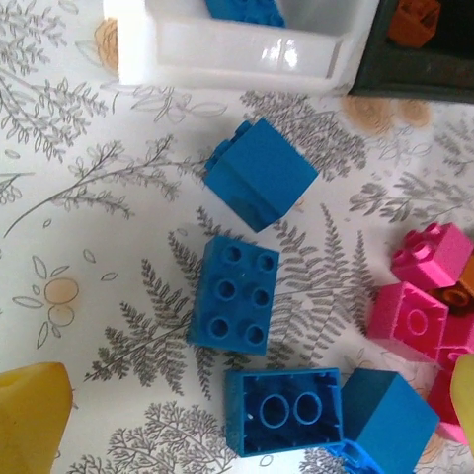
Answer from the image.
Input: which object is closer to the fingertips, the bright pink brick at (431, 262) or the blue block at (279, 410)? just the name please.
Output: The blue block
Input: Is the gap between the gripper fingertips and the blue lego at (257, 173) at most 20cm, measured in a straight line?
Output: Yes
